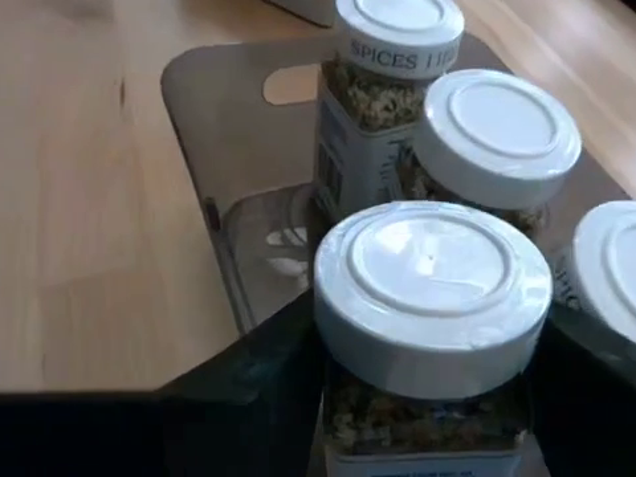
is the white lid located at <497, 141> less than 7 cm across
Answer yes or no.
Yes
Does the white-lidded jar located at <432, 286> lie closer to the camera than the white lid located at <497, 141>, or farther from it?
closer
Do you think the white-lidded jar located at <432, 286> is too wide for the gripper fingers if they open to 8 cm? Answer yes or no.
No
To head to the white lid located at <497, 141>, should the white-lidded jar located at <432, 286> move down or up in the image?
up
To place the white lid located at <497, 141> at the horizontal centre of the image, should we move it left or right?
left
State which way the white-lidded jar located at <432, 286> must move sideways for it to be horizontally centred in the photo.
left
